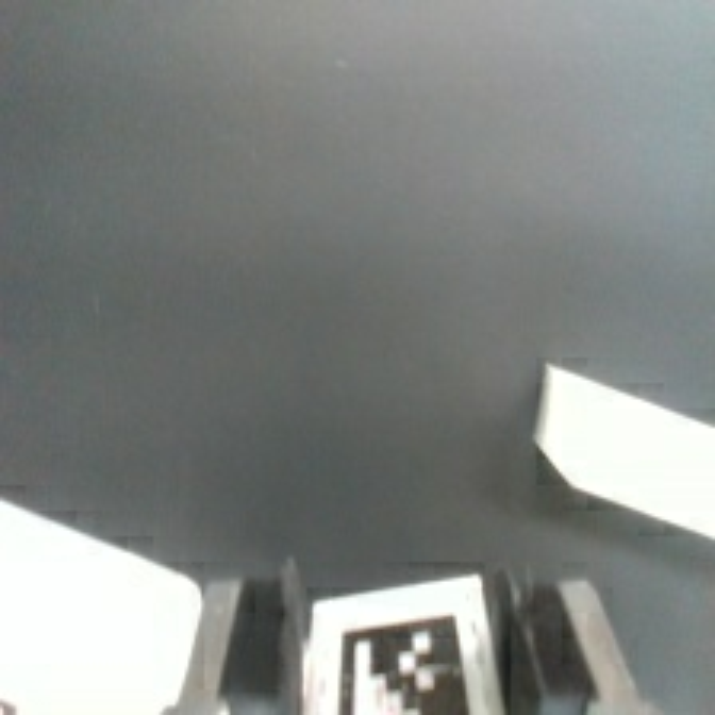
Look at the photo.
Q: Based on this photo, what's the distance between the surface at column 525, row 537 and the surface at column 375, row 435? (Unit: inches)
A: 3.0 inches or so.
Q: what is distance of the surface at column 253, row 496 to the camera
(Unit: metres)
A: Approximately 0.230 metres.
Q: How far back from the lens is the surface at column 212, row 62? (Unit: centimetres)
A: 21.3 centimetres from the camera.
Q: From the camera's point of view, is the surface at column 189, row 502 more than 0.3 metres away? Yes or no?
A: No.
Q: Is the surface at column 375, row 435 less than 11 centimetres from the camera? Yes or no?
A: No.
